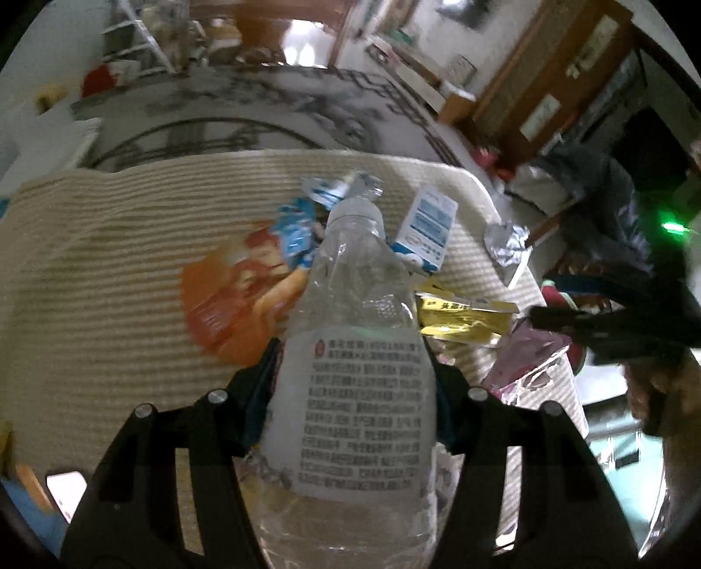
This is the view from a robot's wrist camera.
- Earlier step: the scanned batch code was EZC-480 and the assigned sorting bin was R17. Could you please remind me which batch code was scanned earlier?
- It was EZC-480.
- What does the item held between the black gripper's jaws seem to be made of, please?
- It seems to be made of clear plastic.
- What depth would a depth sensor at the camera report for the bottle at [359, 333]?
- About 4 inches.
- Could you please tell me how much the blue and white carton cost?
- I'm afraid the photo can't show what the carton cost.
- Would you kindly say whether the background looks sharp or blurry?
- The background looks somewhat blurry.
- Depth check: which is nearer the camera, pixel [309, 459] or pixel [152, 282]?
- Pixel [309, 459].
